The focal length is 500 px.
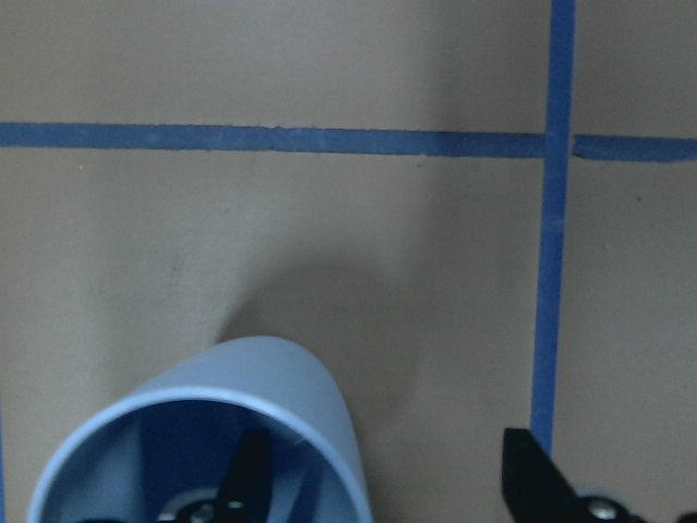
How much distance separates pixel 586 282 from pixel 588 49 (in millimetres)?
95

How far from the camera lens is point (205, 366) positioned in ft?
0.455

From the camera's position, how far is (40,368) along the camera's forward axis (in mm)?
213

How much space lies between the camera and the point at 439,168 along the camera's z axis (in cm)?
20.7

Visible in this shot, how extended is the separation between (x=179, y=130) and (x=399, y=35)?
0.317ft

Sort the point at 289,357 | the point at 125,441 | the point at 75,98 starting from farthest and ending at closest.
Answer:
the point at 75,98 > the point at 289,357 > the point at 125,441

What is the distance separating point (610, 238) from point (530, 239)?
0.034m

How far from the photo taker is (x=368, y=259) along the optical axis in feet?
0.691

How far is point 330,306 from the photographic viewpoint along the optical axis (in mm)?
212

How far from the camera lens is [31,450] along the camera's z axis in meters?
0.216

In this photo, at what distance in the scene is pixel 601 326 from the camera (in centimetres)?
21.4

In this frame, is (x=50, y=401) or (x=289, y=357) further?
(x=50, y=401)

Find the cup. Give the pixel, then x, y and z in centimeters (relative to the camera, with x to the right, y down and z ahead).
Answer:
[219, 426], at (-5.6, 6.9, 21.0)

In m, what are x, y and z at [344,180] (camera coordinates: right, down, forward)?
(-0.004, -0.033, 0.207)

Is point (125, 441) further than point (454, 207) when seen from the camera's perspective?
No

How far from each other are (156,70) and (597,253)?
19.6 cm

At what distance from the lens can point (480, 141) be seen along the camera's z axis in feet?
0.678

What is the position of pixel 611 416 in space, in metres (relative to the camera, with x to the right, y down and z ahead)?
(0.112, 0.068, 0.218)
